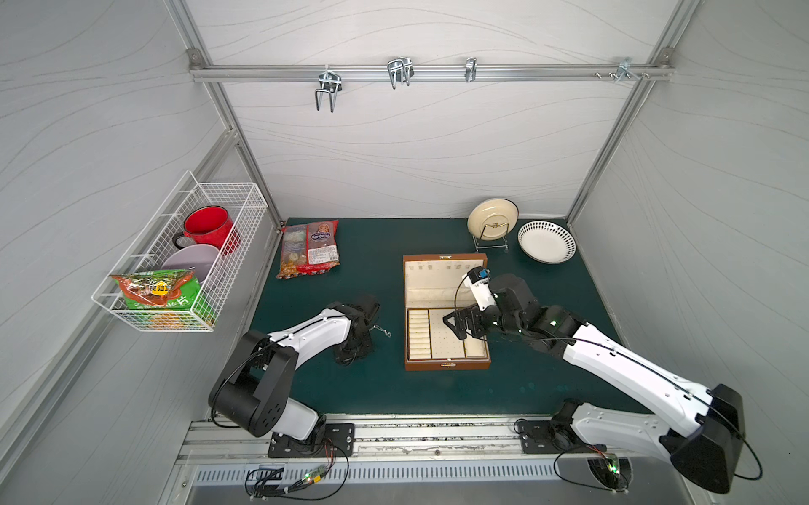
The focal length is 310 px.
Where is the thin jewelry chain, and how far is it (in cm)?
(389, 334), 93.1 cm
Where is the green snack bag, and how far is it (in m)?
(174, 289), 0.542 m
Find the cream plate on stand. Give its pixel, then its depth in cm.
(491, 219), 103.0 cm
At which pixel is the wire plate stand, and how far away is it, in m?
(504, 246), 1.123 m
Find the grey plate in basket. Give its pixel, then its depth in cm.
(204, 254), 64.7 cm
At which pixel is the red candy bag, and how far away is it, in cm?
(309, 248), 108.3 cm
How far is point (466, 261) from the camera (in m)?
0.873
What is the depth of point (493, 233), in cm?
107.5
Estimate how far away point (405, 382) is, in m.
0.846
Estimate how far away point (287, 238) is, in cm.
112.0
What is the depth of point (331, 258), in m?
1.067
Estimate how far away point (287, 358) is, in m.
0.449
